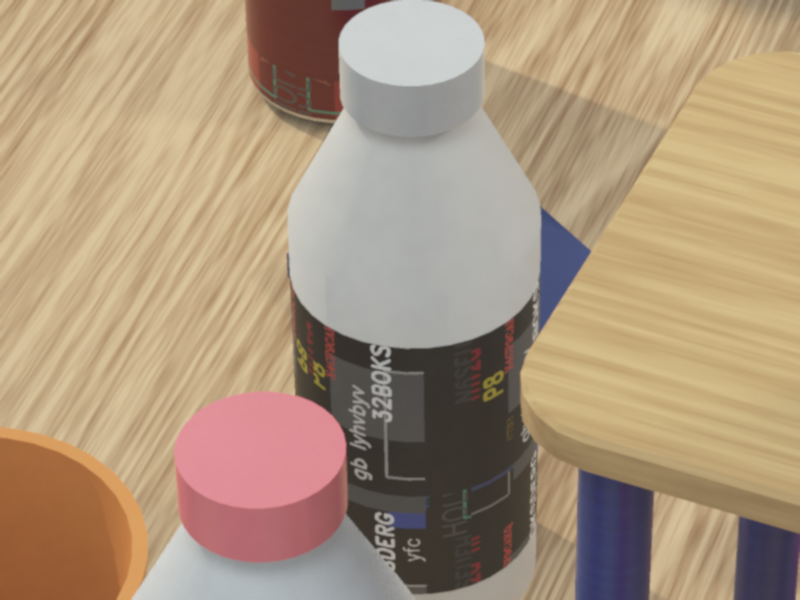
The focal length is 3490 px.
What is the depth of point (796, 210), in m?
0.605
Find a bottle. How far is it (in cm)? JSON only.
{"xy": [422, 305], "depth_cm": 72.9}
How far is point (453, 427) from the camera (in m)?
0.752
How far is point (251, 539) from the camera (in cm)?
60.3
